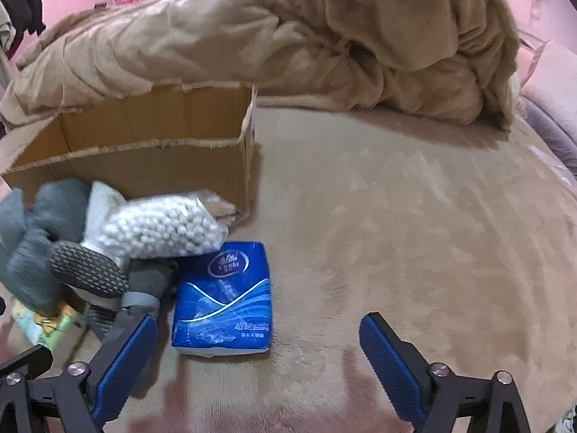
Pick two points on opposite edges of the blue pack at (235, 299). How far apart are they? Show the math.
Physical size ≈ 5.6 cm
Endpoints: (177, 299), (270, 299)
Apparent size = 270 - 177 = 93 px
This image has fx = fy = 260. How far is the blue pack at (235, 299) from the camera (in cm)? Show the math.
Distance = focal length · physical size / apparent size = 260 · 5.6 / 93 = 15.7 cm
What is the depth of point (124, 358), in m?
0.079
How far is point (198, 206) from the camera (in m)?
0.133
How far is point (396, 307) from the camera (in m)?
0.158
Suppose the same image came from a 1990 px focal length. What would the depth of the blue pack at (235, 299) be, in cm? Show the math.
Distance = focal length · physical size / apparent size = 1990 · 5.6 / 93 = 119.8 cm
